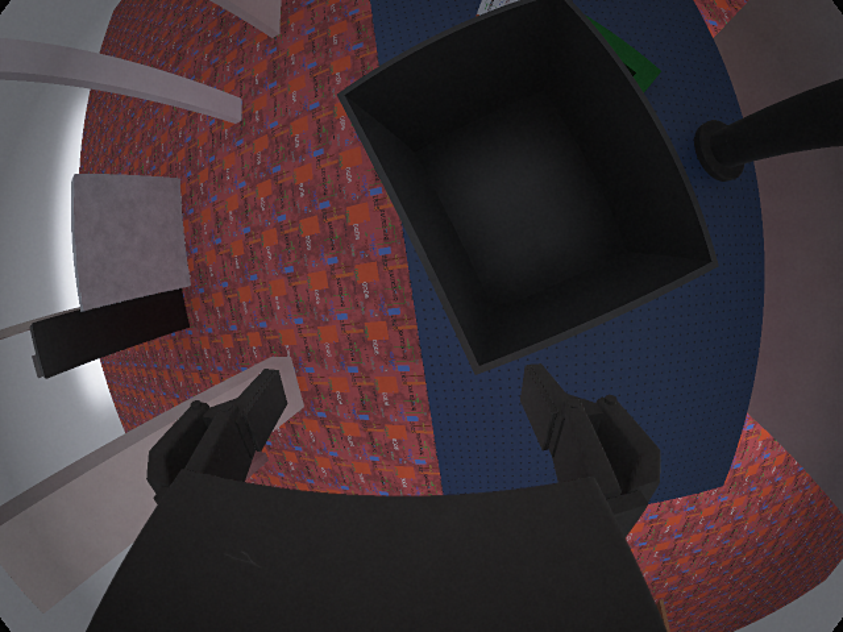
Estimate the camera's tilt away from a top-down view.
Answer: roughly 20°
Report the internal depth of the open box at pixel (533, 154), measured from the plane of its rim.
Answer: roughly 20 centimeters
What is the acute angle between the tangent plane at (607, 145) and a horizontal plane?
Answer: roughly 90°
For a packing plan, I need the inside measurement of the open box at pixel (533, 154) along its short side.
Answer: roughly 20 centimeters
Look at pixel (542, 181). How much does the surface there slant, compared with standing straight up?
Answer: roughly 90°
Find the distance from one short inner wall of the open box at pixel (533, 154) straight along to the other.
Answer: roughly 24 centimeters
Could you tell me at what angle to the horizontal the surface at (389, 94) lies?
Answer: roughly 90°
